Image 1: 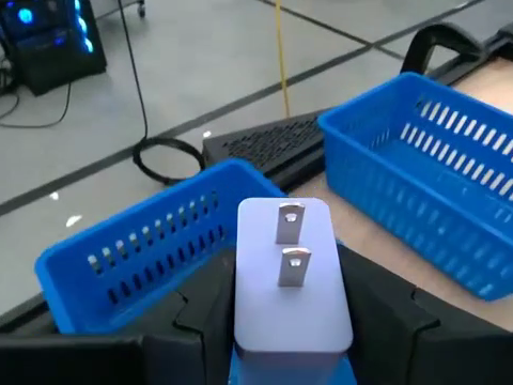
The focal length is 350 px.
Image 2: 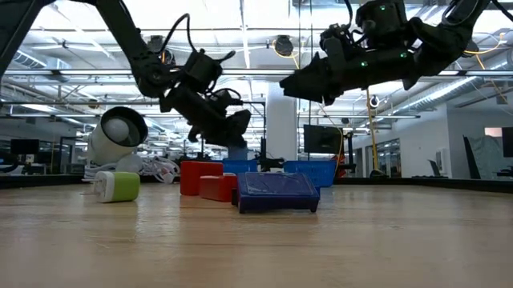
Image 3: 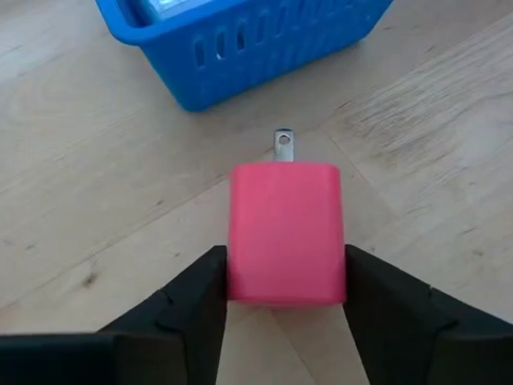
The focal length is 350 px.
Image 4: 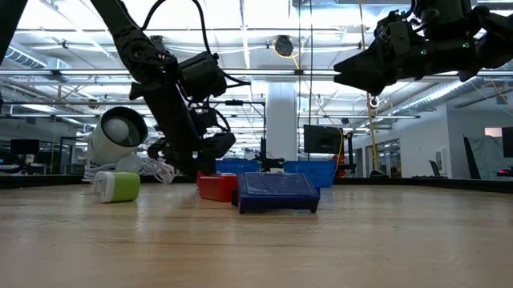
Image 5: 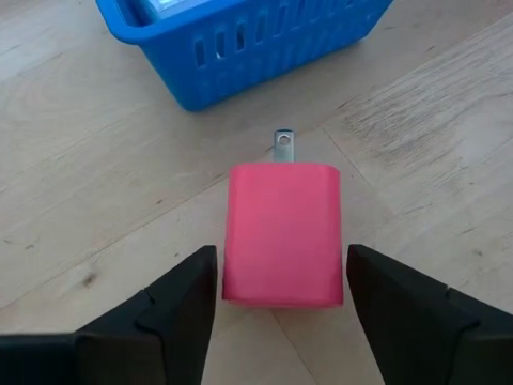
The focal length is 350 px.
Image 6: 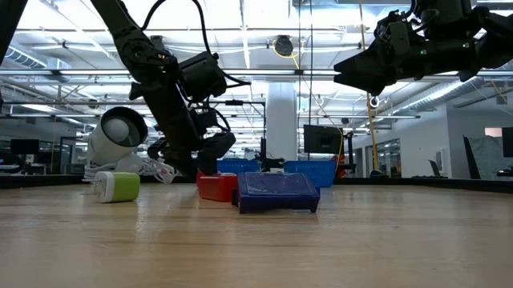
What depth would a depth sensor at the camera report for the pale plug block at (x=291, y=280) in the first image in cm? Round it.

The camera is 9 centimetres from the pale plug block at (x=291, y=280) in the first image.

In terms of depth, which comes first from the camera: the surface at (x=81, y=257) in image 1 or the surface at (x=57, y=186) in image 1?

Should be the surface at (x=81, y=257) in image 1.

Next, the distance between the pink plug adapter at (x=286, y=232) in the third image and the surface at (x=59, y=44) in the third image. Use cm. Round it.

14 centimetres

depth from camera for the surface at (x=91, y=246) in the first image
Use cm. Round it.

Around 16 centimetres.

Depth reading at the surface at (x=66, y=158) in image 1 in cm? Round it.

153 centimetres or so.

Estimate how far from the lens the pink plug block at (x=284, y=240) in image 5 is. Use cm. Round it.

The pink plug block at (x=284, y=240) in image 5 sits about 9 centimetres away.

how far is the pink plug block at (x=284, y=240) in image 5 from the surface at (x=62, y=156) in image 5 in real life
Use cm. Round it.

Around 10 centimetres, point to point.

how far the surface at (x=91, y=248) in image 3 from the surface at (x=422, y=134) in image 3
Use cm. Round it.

~13 centimetres

